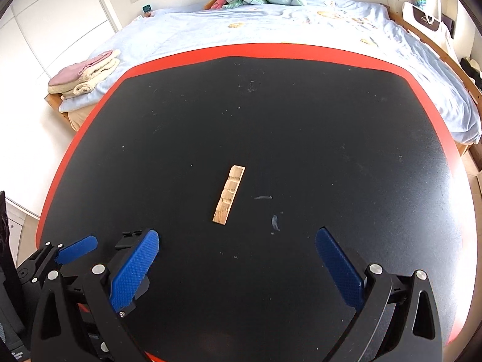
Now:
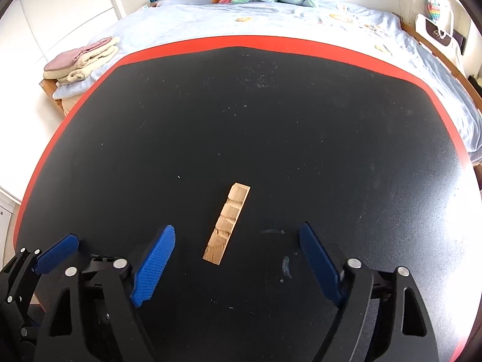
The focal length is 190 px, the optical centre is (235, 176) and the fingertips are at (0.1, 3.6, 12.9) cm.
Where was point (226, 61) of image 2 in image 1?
[223, 70]
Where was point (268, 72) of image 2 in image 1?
[256, 78]
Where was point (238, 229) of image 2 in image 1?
[238, 197]
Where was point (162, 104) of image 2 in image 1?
[172, 110]
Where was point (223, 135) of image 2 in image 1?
[223, 132]
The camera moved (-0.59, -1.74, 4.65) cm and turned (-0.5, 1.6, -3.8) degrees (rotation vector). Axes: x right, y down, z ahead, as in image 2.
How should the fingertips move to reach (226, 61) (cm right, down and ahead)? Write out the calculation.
In image 1: (223, 70)
Lens distortion: too large to triangulate
Depth by eye ≈ 23.7 cm
Right of the camera ≈ -1.3 cm
Down from the camera ≈ -16.4 cm
From the fingertips = (right, down, depth) − fingertips = (-1.3, -16.4, 23.7) − (0.1, 3.6, 12.9) = (-1.4, -20.0, 10.8) cm
Between the fingers? no
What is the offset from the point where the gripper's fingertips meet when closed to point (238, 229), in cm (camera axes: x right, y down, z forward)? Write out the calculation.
In image 1: (238, 197)
Lens distortion: small
Corrected for the turn = (238, 197) rotated by (0.5, -1.6, 3.8) degrees = (231, 195)
Disparity in y = 195 − 229 = -34 px
Pixels from centre = 195 − 176 = 19 px
Depth = (focal length × move down − pixels from centre × move ahead) / disparity = (190 × (-1.74) − 19 × 4.65) / (-34) = (-330.6 − 88.35) / (-34) = -418.95 / (-34) = 12.3 cm
Right of the camera ≈ 0.2 cm
Down from the camera ≈ 3.6 cm
From the fingertips = (right, down, depth) − fingertips = (0.2, 3.6, 12.3) − (0.1, 3.6, 12.9) = (0.1, 0.0, -0.6) cm
Between the fingers? yes
